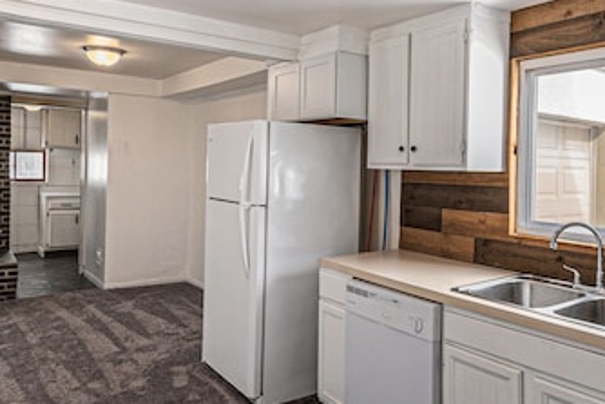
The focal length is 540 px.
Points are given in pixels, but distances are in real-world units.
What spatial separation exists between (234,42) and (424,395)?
7.46ft

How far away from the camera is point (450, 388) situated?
2.33 meters

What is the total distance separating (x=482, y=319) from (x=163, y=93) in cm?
498

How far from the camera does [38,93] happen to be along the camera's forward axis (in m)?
6.20

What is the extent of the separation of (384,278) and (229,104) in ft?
12.0

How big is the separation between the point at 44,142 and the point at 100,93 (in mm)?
3017

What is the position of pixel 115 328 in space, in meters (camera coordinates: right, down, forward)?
(-1.55, 1.05, 4.78)

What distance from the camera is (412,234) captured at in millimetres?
3459

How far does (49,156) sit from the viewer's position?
27.9 ft

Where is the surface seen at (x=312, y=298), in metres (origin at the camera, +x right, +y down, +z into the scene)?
(0.07, 0.60, 3.46)

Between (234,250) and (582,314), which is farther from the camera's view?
(234,250)

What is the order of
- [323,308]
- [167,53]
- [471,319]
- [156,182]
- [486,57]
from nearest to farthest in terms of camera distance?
1. [471,319]
2. [486,57]
3. [323,308]
4. [167,53]
5. [156,182]

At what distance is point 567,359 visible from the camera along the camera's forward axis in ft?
6.06

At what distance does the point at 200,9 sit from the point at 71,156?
6.31 meters

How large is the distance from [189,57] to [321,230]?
219cm

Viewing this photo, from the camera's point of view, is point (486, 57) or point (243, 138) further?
point (243, 138)

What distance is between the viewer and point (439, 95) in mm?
2833

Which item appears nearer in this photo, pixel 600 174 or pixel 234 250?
pixel 600 174

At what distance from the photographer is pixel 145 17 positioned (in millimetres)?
3033

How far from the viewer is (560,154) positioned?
2731mm

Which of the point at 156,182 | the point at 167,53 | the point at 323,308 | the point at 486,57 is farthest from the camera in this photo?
the point at 156,182

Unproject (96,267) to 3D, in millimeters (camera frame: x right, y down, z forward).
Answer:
(-2332, 733, 6545)

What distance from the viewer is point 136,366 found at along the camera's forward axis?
154 inches
